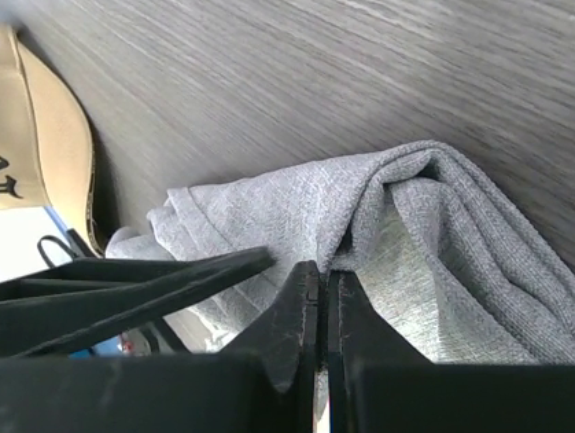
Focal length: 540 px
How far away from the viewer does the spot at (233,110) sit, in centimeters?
Looks like 23.2 centimeters.
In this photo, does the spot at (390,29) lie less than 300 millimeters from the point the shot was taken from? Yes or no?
Yes.
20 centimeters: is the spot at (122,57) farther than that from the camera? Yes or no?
Yes.
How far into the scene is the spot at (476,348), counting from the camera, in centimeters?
Maybe 13.3 centimeters.
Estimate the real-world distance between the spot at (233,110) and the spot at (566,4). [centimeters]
They're about 15.1 centimeters apart.
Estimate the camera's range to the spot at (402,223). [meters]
Roughly 0.137 meters from the viewpoint.
